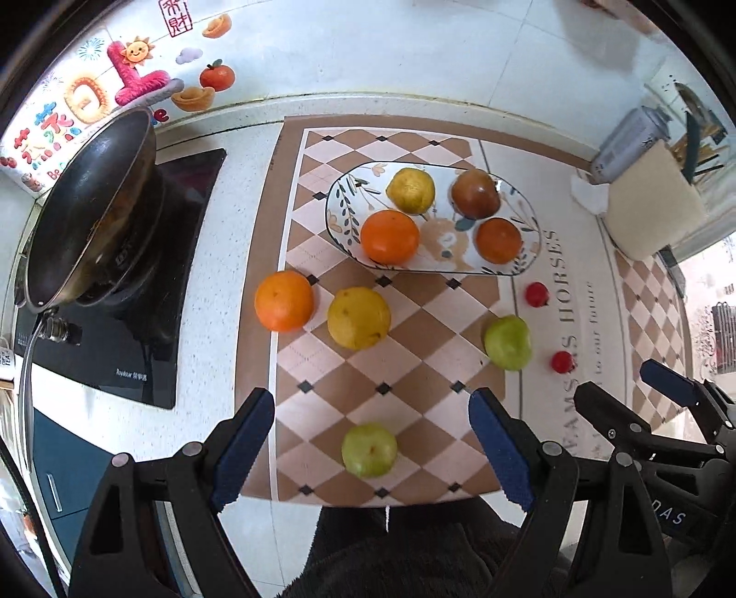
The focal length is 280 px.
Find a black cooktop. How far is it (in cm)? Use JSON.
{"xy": [141, 318], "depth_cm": 29.7}
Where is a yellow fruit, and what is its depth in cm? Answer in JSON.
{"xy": [359, 316], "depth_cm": 25.5}
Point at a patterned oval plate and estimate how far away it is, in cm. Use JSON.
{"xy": [356, 196], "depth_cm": 33.8}
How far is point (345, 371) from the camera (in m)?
0.299
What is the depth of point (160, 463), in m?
0.062
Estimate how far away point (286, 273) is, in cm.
27.8
